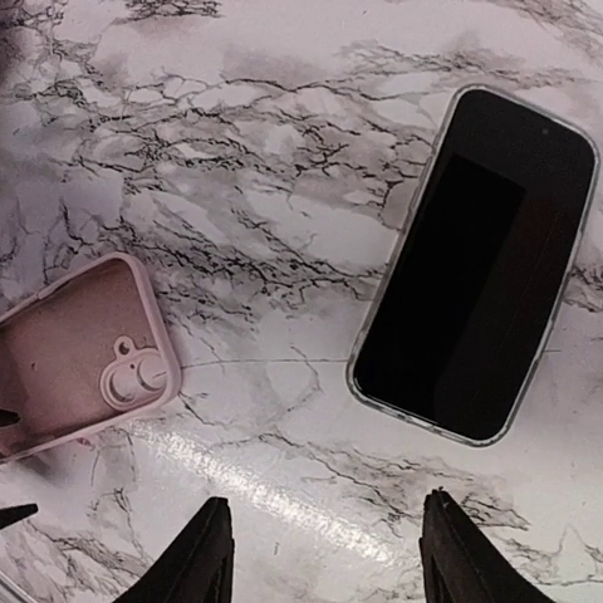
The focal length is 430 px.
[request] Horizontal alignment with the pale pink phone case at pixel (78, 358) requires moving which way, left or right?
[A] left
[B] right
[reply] A
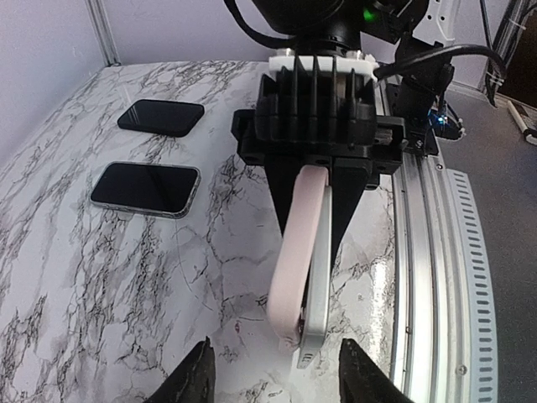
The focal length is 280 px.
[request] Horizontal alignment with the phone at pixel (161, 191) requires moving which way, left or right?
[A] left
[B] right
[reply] A
